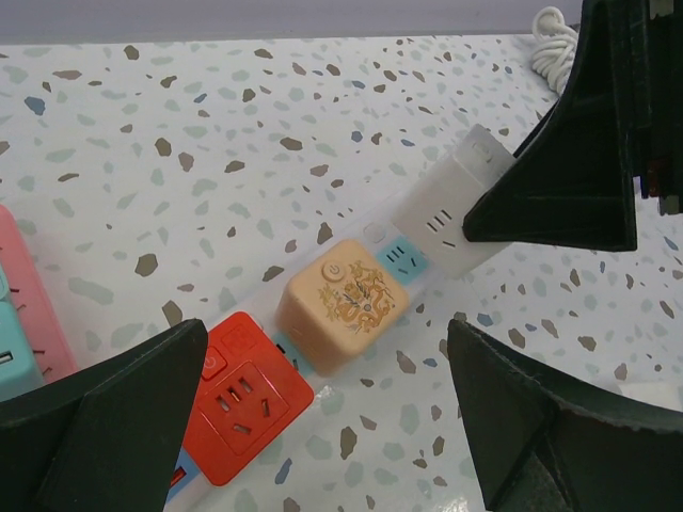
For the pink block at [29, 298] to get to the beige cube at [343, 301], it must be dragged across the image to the right.
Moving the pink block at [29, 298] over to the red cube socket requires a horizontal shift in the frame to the right.
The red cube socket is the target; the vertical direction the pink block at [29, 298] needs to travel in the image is down.
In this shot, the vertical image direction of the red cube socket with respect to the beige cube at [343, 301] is down.
